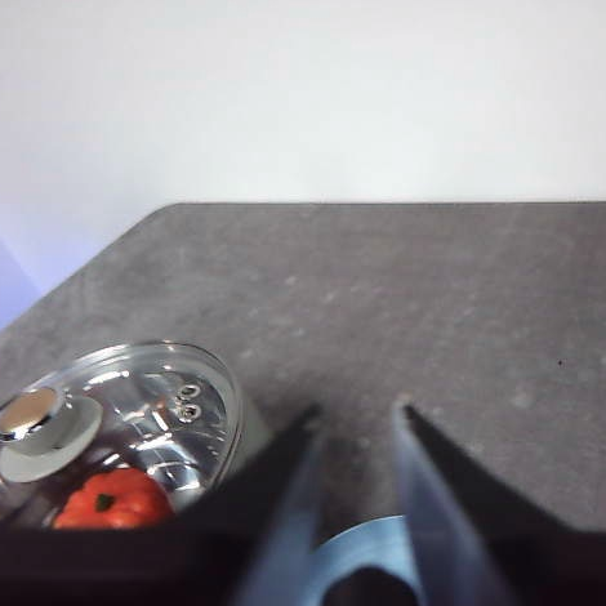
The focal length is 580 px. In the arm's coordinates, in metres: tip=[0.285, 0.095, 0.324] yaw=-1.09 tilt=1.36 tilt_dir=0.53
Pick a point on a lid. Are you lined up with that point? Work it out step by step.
Lid: at (154, 406)
Going straight down, the gripper lands: below the image
Gap right in the image ≈ -0.213 m
Gap up in the image ≈ 0.255 m
Image right, in the arm's axes = (cos(yaw), sin(yaw)) = (cos(-1.09), sin(-1.09)) = (0.462, -0.887)
Image up, in the arm's axes = (-sin(yaw), cos(yaw)) = (0.887, 0.462)
Move = gap right × image right + gap up × image up = -0.213 × (0.462, -0.887) + 0.255 × (0.887, 0.462) = (0.128, 0.307) m
New position = tip + move = (0.285, 0.095) + (0.128, 0.307) = (0.413, 0.402) m
Distance to move = √(0.128² + 0.307²) = 0.333 m
Lined up (within 0.02 m)? 0.333 ≥ 0.02, so no
